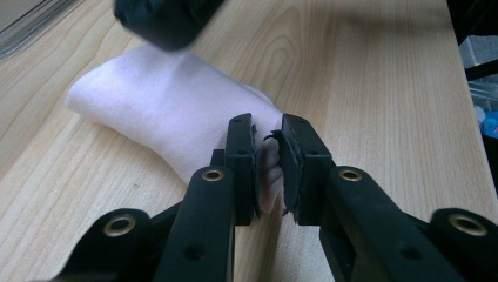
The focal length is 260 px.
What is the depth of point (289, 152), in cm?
8.2
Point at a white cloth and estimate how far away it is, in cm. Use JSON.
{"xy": [154, 94], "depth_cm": 9.8}
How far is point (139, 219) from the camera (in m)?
0.06
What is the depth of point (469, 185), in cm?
12.0
